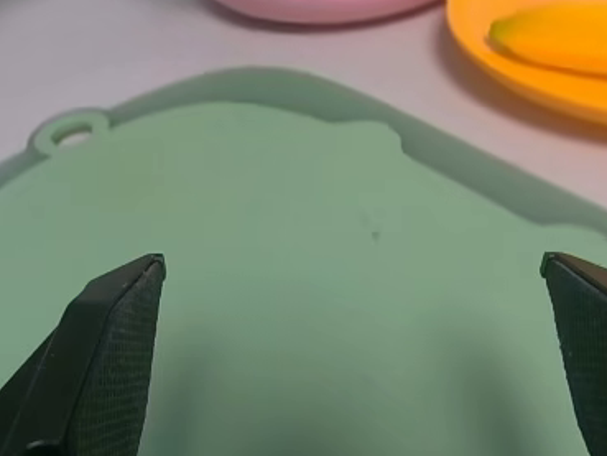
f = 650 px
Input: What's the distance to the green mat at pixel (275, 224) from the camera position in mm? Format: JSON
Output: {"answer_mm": 243}
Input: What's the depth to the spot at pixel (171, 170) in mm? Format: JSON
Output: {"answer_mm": 277}
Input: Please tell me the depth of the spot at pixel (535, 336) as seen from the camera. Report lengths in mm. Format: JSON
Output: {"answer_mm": 194}
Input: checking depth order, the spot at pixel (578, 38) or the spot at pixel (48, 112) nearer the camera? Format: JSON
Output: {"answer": "spot at pixel (578, 38)"}
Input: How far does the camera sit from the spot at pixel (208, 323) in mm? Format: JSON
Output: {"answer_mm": 211}
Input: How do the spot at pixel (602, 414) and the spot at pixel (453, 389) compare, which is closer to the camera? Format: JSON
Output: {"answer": "spot at pixel (602, 414)"}
